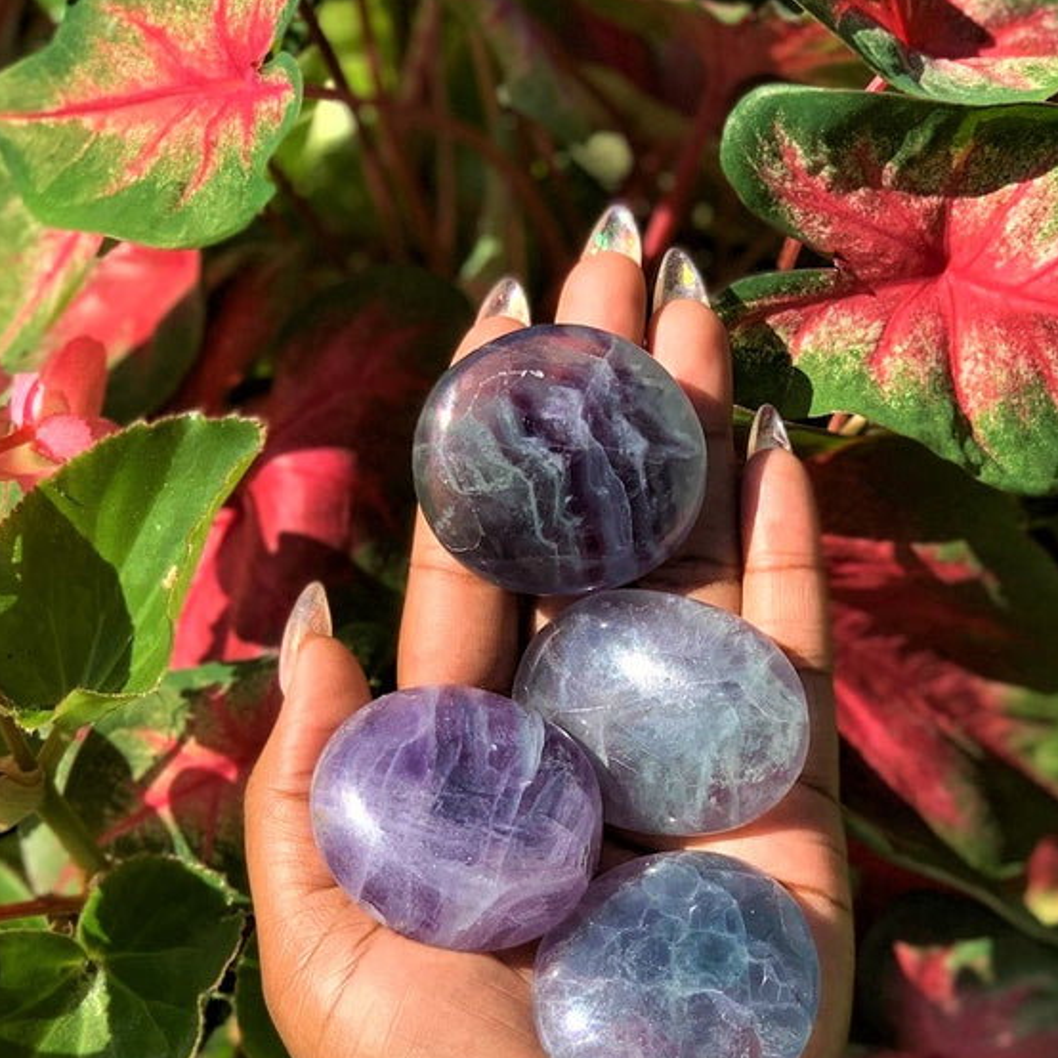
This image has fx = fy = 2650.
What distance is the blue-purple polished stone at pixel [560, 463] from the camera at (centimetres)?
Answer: Approximately 43.2 cm.
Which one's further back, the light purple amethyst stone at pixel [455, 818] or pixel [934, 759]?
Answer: Pixel [934, 759].
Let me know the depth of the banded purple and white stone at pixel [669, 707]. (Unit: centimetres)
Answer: Approximately 43.6 cm.
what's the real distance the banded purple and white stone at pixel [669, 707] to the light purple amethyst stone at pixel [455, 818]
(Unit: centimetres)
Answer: Approximately 4.4 cm.
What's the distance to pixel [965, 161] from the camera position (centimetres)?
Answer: Approximately 43.6 cm.
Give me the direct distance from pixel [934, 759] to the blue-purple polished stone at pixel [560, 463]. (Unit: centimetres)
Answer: Approximately 10.5 cm.
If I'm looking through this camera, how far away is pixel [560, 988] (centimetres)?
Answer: Approximately 42.1 cm.
